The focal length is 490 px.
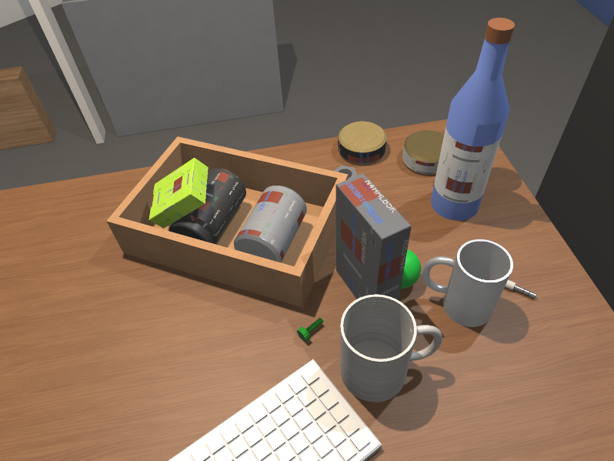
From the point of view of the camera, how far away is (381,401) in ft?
1.953

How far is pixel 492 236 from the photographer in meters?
0.753

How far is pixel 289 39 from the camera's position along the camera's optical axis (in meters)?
2.733

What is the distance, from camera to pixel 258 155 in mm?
787

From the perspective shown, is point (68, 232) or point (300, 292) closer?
point (300, 292)

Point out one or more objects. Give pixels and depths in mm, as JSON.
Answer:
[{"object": "mug", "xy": [379, 339], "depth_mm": 637}, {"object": "box", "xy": [369, 239], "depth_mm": 564}, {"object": "can", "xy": [362, 142], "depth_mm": 857}]

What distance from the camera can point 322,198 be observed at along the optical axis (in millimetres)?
791

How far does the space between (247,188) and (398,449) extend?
474 mm

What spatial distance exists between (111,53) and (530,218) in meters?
1.760

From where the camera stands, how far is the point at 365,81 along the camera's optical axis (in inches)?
95.85

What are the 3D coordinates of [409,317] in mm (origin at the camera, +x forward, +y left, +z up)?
(550, -114, -97)

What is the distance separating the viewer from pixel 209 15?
190.9 cm

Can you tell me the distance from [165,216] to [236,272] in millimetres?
133

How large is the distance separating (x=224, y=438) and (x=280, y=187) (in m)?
0.351

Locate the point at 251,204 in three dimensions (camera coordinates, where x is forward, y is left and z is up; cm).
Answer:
(81.8, 9.1, 4.3)

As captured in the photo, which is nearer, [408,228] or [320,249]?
[408,228]

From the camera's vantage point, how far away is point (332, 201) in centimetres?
71.4

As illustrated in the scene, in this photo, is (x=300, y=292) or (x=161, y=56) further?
(x=161, y=56)
